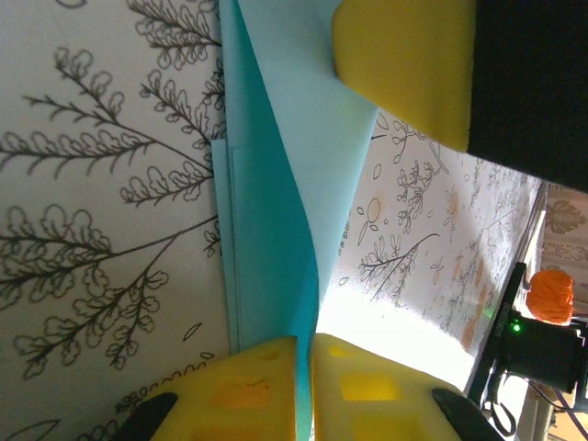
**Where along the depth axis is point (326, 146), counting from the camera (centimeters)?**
9.1cm.

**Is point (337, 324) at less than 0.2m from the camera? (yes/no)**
Yes.

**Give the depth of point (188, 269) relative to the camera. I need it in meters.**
0.072m.

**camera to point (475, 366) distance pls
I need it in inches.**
12.8in.

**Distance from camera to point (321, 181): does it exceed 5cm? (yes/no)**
Yes.

